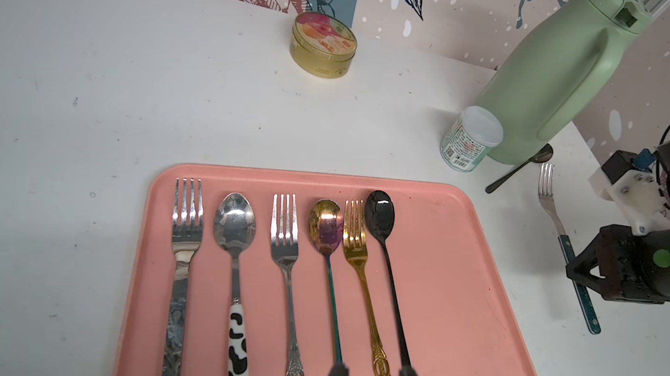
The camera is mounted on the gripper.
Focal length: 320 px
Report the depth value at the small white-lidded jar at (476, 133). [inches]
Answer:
approx. 17.8 in
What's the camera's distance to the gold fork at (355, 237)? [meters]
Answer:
approx. 0.364 m
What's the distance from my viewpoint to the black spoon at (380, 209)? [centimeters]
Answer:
approx. 37.4 cm
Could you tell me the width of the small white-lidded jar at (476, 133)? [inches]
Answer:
approx. 2.4 in
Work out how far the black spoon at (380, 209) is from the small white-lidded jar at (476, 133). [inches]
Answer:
approx. 7.2 in
